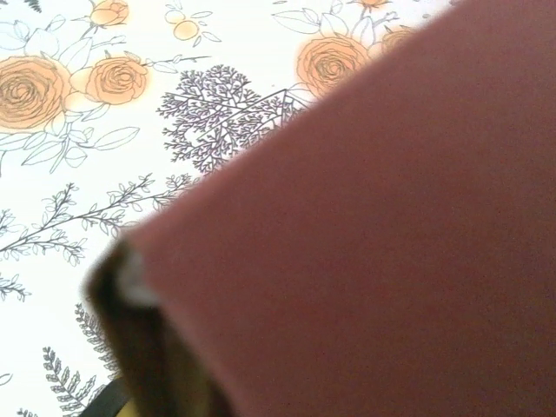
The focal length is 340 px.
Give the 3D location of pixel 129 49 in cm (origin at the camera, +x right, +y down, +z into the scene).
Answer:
(-7.4, -7.8, 16.4)

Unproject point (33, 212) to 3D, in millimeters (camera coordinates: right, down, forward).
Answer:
(-103, 1, 139)

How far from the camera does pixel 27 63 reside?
0.515ft

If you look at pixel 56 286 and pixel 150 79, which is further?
pixel 150 79

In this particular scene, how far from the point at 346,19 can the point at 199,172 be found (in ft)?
0.381

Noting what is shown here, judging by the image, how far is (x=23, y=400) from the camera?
0.398 ft

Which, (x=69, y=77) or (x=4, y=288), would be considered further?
(x=69, y=77)

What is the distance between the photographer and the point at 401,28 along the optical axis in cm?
18.4

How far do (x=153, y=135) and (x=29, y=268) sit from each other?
74mm

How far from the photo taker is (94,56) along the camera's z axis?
16.1 centimetres

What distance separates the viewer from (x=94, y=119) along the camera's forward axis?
0.501 ft

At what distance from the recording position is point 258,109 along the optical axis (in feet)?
0.530

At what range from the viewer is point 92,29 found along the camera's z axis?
0.542ft

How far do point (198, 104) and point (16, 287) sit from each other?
10.6cm

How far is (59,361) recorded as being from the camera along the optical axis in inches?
4.94

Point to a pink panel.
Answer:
(391, 243)
